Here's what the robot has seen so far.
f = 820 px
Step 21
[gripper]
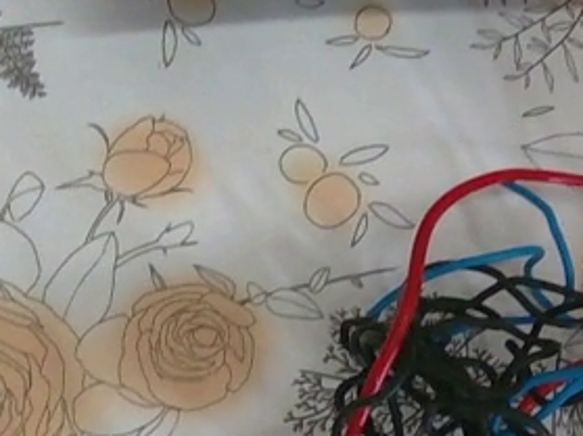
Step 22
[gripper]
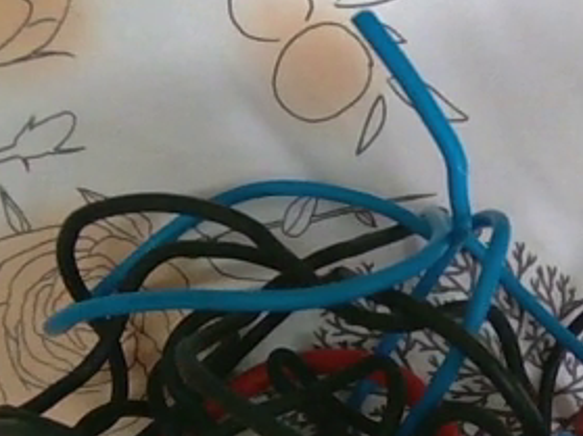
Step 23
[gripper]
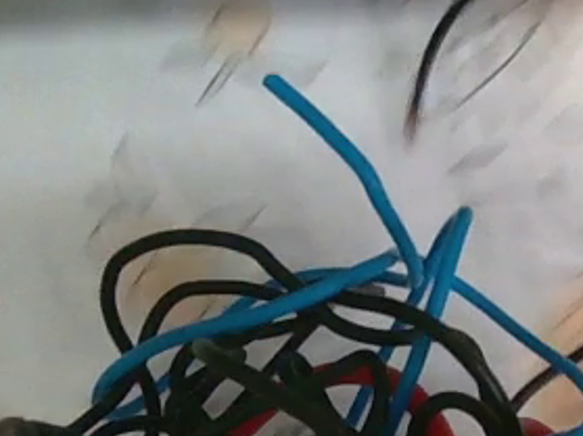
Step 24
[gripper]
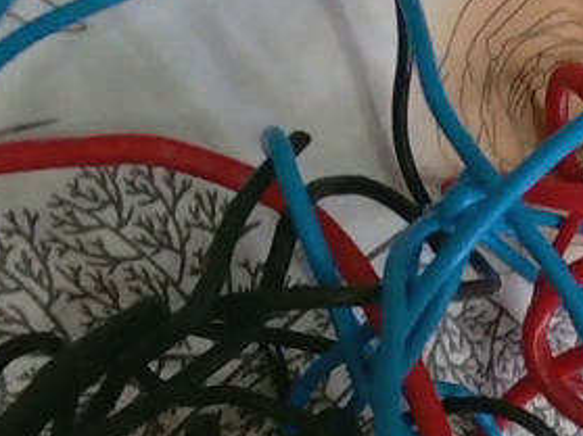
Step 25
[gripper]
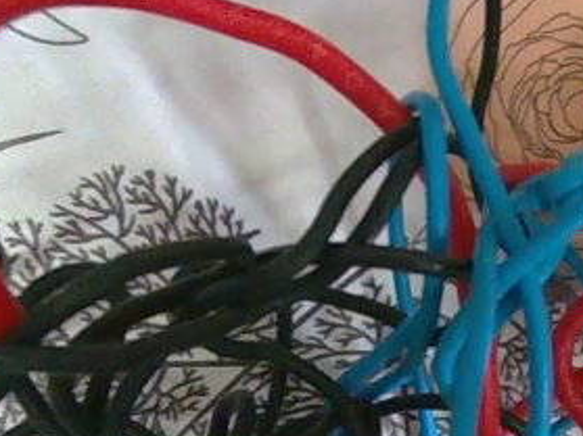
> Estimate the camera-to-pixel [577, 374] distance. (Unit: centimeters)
9.2 centimetres
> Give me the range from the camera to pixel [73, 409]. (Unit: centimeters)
7.7 centimetres
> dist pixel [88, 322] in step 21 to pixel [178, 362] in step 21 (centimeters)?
1.9 centimetres
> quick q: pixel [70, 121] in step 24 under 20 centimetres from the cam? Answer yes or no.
yes
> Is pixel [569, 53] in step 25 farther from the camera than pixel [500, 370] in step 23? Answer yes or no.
no
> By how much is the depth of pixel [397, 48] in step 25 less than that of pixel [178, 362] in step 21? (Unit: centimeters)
7.2 centimetres
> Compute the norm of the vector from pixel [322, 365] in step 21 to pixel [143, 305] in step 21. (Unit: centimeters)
3.9 centimetres
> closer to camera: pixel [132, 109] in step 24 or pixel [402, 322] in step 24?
pixel [402, 322] in step 24
